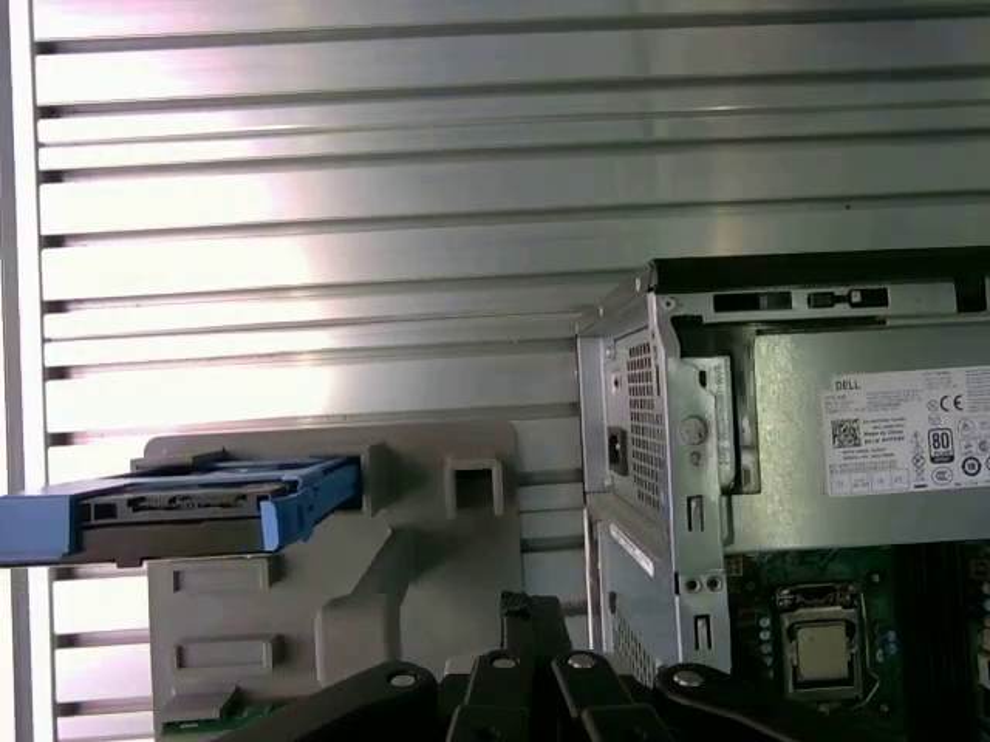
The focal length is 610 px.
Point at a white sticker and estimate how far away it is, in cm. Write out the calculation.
Pixel: (905, 432)
Edge pixels: (904, 373), (912, 490)
Size in pixels = √((912 - 904)² + (490 - 373)²) = 117 px
Actual size ≈ 4.1 cm
Distance = focal length · actual size / size in pixels = 610 · 4.1 / 117 = 21.4 cm
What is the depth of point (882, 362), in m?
0.21
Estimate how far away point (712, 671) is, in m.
0.11
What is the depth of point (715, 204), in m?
0.38
